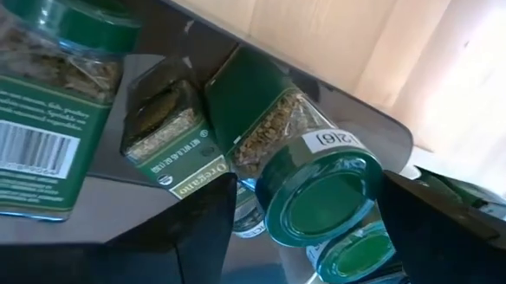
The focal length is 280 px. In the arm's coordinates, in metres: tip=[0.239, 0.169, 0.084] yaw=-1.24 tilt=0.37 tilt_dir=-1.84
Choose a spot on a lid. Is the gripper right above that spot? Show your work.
Lid: at (318, 187)
Going straight down, the gripper lands at: (304, 188)
Error right in the picture ≈ 0.000 m
Error up in the picture ≈ 0.009 m
Picture right, in the arm's axes = (cos(yaw), sin(yaw)) = (cos(-1.24), sin(-1.24)) = (0.325, -0.946)
Picture up, in the arm's axes = (-sin(yaw), cos(yaw)) = (0.946, 0.325)
Move = error right * picture right + error up * picture up = 0.000 * (0.325, -0.946) + 0.009 * (0.946, 0.325) = (0.009, 0.003) m
Goal = tip + move = (0.239, 0.169) + (0.009, 0.003) = (0.248, 0.172) m
Length of the move = sqrt(0.009^2 + 0.003^2) = 0.009 m
Lined up (within 0.02 m)? 0.009 < 0.02, so yes
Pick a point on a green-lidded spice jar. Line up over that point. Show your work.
Green-lidded spice jar: at (313, 167)
Going straight down, the gripper lands at: (304, 188)
Error right in the picture ≈ -0.002 m
Error up in the picture ≈ 0.019 m
Picture right, in the arm's axes = (cos(yaw), sin(yaw)) = (cos(-1.24), sin(-1.24)) = (0.325, -0.946)
Picture up, in the arm's axes = (-sin(yaw), cos(yaw)) = (0.946, 0.325)
Move = error right * picture right + error up * picture up = -0.002 * (0.325, -0.946) + 0.019 * (0.946, 0.325) = (0.017, 0.008) m
Goal = tip + move = (0.239, 0.169) + (0.017, 0.008) = (0.256, 0.177) m
Length of the move = sqrt(0.017^2 + 0.008^2) = 0.019 m
Already lined up (within 0.02 m)? 0.019 < 0.02, so yes
